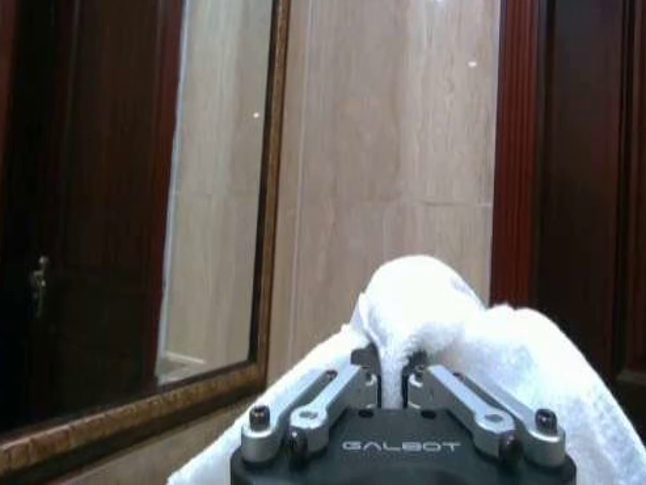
- shallower of the surface at x=123, y=438 and the surface at x=226, y=224: the surface at x=123, y=438
- range to the surface at x=159, y=233: 1063 mm
- the surface at x=37, y=366 z-depth: 1418 mm
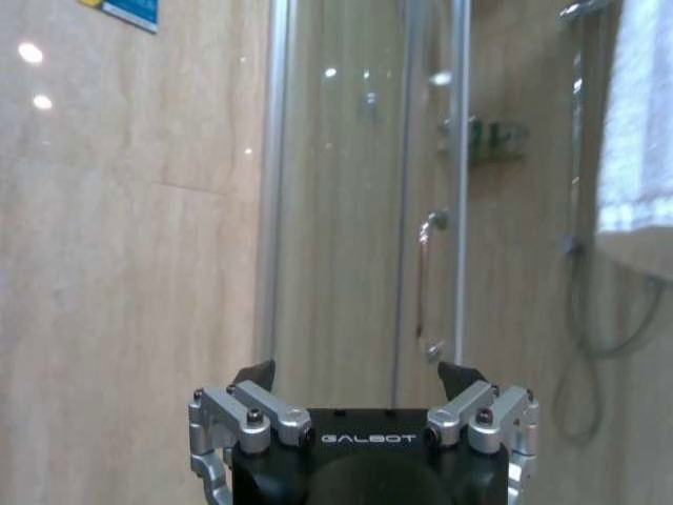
- shallower of the surface at x=473, y=394 and the surface at x=314, y=267: the surface at x=473, y=394
- range to the surface at x=176, y=134: 650 mm
- the surface at x=437, y=51 z-depth: 488 mm
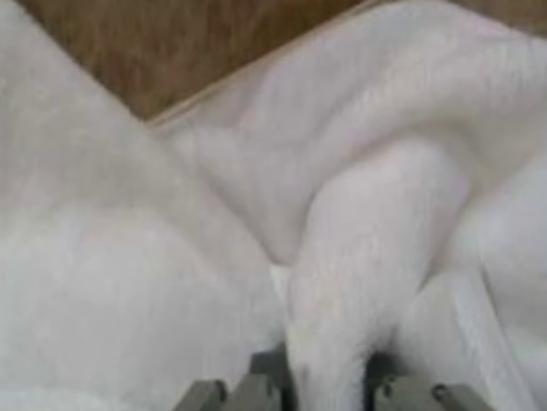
- shallower of the surface at x=494, y=0 and the surface at x=177, y=45: the surface at x=177, y=45
- range to the surface at x=188, y=98: 337 mm
- the surface at x=222, y=16 z-depth: 331 mm
